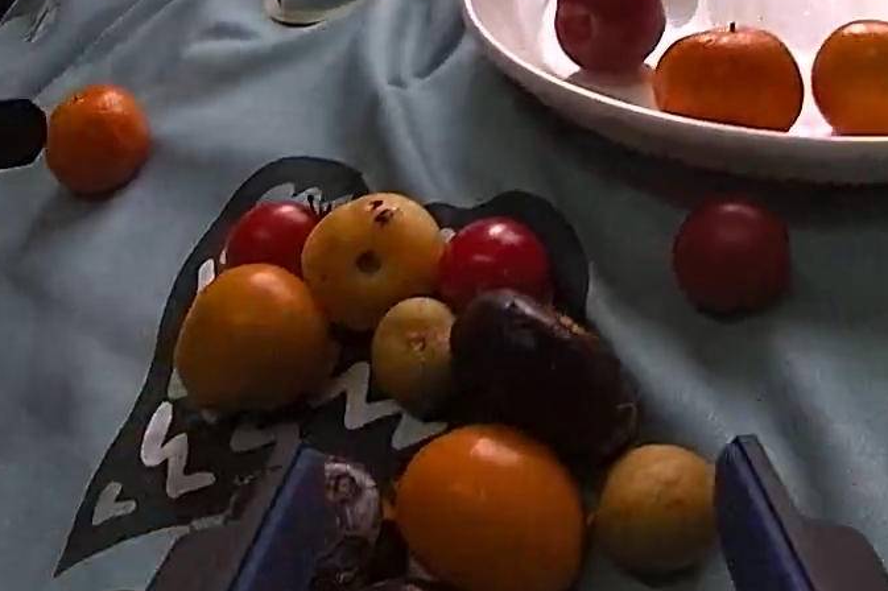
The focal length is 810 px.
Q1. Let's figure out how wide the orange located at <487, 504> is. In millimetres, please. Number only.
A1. 39

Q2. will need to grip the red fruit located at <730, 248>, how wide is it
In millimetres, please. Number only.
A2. 29

